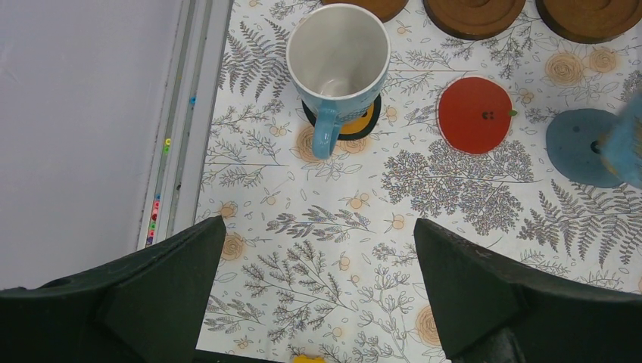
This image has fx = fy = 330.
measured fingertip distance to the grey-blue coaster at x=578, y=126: 338 millimeters
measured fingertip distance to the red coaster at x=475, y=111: 275 millimeters
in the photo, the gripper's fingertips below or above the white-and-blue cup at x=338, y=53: below
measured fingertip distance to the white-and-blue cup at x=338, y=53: 227 millimeters
